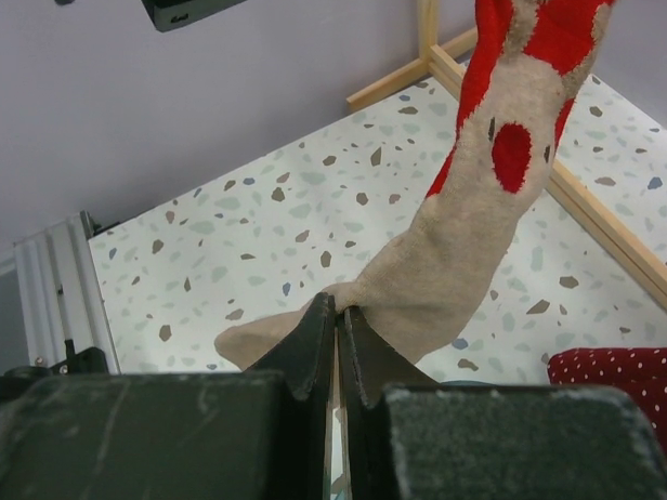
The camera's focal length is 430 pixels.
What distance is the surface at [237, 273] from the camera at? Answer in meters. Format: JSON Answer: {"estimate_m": 0.498}
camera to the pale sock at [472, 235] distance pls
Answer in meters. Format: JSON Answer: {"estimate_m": 0.112}
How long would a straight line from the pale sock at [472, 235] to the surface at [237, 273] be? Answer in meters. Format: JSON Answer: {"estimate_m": 0.414}
